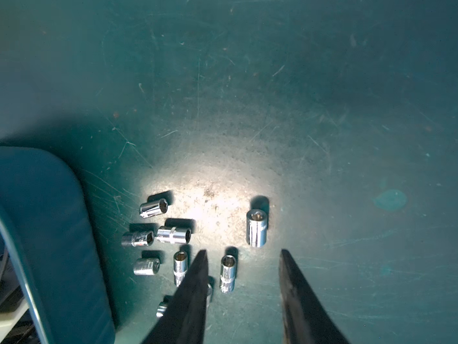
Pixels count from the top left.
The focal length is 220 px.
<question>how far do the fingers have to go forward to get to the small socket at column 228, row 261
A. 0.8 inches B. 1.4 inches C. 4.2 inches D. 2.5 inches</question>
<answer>D</answer>
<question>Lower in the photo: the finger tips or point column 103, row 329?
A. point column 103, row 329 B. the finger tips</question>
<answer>A</answer>
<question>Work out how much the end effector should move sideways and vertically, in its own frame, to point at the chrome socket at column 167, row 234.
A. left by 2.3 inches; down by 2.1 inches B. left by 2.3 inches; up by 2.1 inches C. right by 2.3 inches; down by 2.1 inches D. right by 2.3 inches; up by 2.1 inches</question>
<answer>A</answer>
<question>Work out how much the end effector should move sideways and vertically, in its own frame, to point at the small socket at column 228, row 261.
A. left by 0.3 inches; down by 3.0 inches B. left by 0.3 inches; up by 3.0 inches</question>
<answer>A</answer>
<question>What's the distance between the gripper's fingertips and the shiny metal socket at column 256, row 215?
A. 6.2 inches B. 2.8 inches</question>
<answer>B</answer>
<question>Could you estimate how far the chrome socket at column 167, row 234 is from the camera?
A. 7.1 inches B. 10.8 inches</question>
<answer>A</answer>
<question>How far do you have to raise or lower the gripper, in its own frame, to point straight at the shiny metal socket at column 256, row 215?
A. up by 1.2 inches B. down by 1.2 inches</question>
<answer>B</answer>
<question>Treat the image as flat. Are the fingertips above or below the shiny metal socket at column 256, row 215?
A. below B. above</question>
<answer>A</answer>
